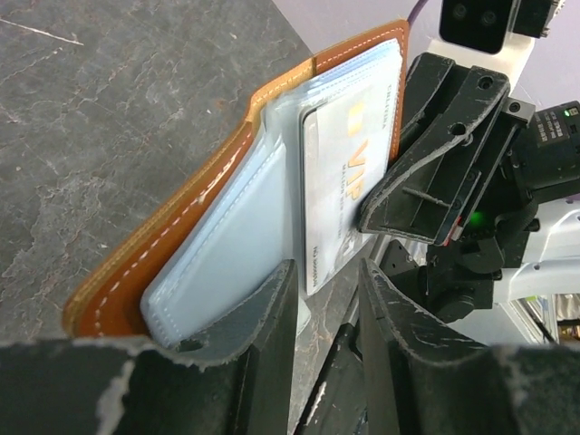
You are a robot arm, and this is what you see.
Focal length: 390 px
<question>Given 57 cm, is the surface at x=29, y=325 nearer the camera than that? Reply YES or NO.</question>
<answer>YES</answer>
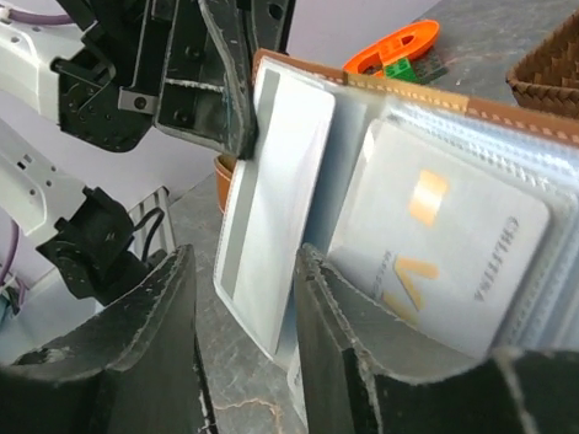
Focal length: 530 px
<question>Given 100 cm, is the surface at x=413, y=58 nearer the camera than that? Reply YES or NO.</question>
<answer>YES</answer>
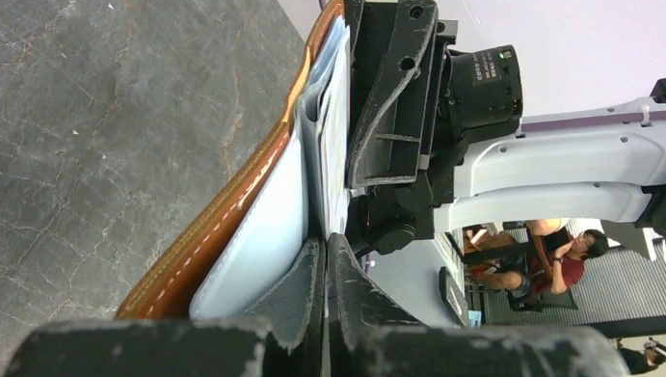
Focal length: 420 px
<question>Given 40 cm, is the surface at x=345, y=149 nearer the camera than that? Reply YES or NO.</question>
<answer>YES</answer>
